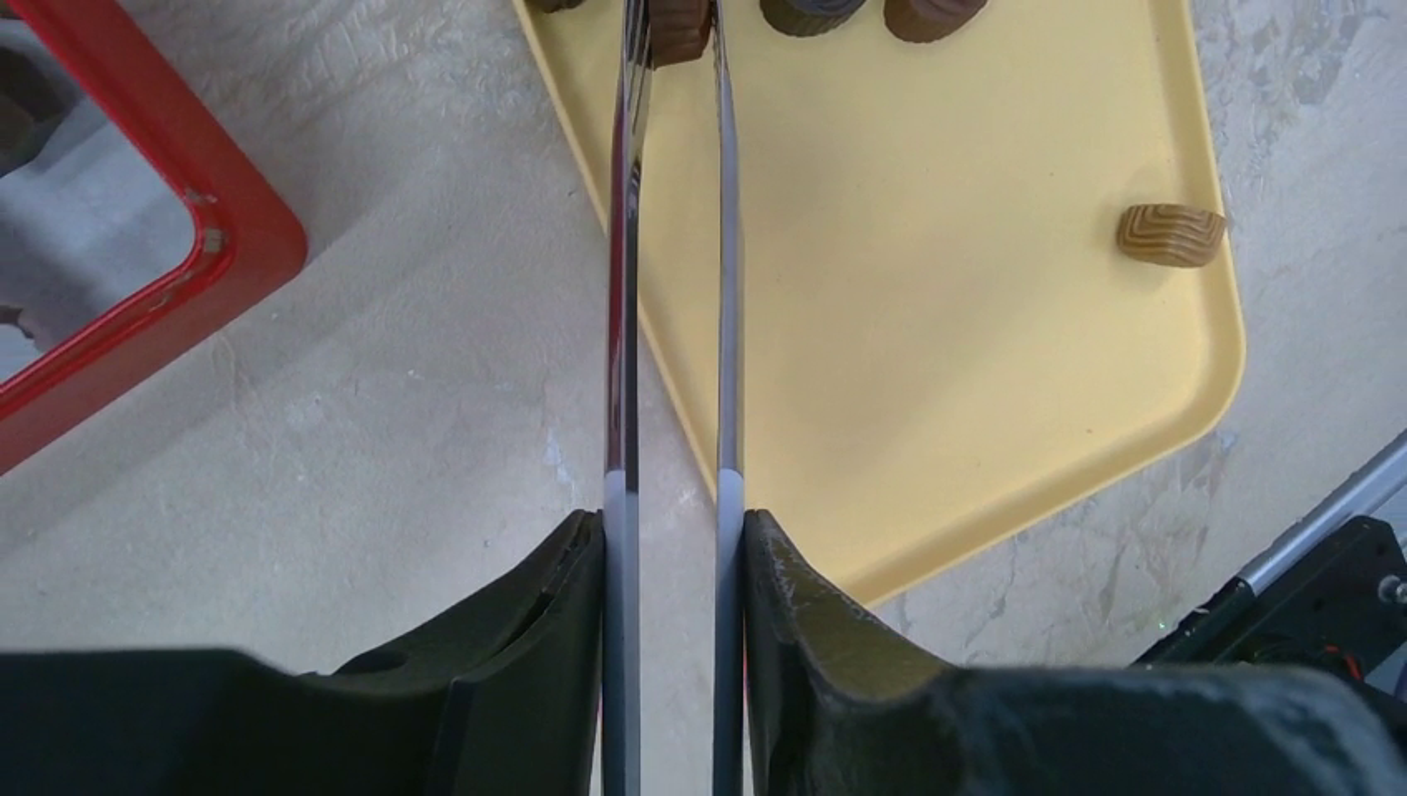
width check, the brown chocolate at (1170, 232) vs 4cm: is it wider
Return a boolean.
False
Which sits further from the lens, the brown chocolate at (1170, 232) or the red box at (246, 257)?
The brown chocolate.
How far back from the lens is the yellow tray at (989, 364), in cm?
26.8cm.
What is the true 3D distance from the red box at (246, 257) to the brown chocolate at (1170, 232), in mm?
284mm.
